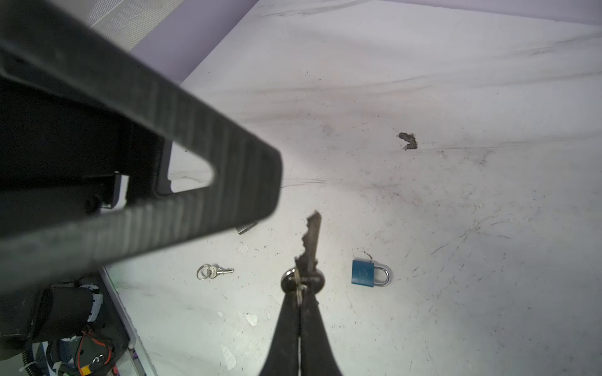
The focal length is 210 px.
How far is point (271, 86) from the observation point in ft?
1.408

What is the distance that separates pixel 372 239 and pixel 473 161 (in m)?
0.161

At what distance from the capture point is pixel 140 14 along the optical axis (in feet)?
1.133

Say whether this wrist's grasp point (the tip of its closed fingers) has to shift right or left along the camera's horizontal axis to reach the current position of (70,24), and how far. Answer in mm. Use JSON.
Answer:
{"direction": "left", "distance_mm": 37}

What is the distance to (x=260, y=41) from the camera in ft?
1.652

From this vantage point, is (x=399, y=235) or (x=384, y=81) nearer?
(x=399, y=235)

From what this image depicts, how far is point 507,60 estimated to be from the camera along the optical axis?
31.3cm

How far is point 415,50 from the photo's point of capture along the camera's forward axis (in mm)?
367

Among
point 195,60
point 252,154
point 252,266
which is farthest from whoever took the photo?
point 195,60

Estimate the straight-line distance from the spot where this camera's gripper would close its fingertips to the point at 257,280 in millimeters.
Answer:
208

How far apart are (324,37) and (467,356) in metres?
0.517

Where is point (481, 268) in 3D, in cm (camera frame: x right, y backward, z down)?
(19.6, -22.5, 8.7)

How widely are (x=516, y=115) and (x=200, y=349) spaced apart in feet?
1.634

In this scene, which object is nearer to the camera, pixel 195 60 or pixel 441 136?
pixel 441 136

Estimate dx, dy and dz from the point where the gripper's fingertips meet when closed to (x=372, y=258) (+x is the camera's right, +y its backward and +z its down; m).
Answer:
(0.092, -0.162, 0.037)

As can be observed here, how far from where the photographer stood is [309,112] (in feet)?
1.232

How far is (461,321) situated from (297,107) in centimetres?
35.5

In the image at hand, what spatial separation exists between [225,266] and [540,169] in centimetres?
41.2

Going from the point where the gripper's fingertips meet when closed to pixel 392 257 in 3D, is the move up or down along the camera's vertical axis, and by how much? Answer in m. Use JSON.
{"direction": "down", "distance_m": 0.033}

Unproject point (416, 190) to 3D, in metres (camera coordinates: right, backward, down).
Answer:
(0.155, -0.274, 0.010)

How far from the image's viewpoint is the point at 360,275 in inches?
9.56

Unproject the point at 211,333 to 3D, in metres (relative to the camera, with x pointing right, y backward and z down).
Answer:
(-0.110, -0.271, 0.182)

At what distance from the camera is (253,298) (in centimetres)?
27.4

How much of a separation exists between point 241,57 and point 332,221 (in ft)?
1.405

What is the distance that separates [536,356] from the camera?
19.0 cm

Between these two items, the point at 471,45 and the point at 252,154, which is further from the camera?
the point at 471,45

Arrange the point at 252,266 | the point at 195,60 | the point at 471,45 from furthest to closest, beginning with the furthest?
1. the point at 195,60
2. the point at 471,45
3. the point at 252,266
